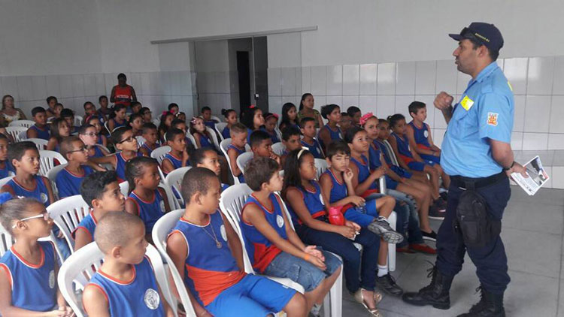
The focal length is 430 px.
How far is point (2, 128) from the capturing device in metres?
4.53

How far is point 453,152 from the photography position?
228 cm

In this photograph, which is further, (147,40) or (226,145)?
(147,40)

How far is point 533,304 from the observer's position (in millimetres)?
2586

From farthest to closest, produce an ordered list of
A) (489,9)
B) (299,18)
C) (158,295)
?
1. (299,18)
2. (489,9)
3. (158,295)

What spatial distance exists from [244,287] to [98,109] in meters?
6.92

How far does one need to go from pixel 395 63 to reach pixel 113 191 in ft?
14.8

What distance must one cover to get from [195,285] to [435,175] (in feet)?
9.65

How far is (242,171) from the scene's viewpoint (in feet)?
11.3

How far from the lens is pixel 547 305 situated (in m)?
2.57

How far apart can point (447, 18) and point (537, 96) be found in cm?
140

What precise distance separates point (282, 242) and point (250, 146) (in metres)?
1.91

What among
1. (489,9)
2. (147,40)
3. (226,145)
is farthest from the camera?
(147,40)

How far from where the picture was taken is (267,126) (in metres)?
5.03

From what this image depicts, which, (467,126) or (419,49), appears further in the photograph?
(419,49)

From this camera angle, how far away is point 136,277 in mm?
1604

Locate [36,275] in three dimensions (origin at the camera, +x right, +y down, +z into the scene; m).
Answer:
(-1.02, 0.49, 1.79)

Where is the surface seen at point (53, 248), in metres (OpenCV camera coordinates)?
(-1.03, 0.41, 1.95)

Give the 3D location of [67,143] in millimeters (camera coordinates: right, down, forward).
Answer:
(-1518, -104, 3043)

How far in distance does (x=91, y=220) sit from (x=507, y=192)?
2126 millimetres

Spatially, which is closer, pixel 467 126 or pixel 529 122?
pixel 467 126

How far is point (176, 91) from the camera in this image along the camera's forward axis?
7.92 metres

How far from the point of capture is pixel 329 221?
2.70 metres
